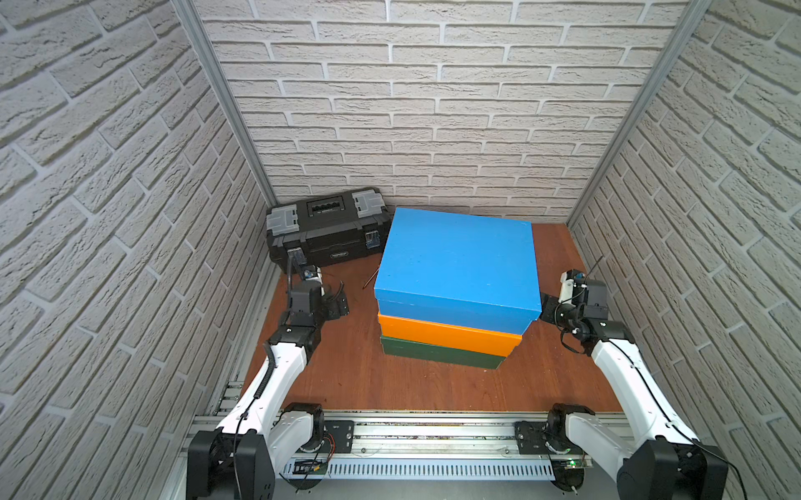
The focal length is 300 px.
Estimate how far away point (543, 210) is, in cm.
122.6
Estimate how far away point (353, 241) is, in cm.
101.3
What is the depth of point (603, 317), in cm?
62.7
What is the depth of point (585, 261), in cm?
117.6
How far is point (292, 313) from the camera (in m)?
0.639
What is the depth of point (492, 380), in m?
0.852
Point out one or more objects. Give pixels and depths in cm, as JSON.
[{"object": "orange shoebox", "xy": [459, 337], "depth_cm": 68.2}, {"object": "green shoebox", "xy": [393, 347], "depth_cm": 81.3}, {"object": "blue shoebox", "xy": [421, 280], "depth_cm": 63.3}, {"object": "black grey toolbox", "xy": [361, 218], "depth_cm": 100.2}]
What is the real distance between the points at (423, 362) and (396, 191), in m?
0.628
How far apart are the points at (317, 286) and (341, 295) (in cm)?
13.6
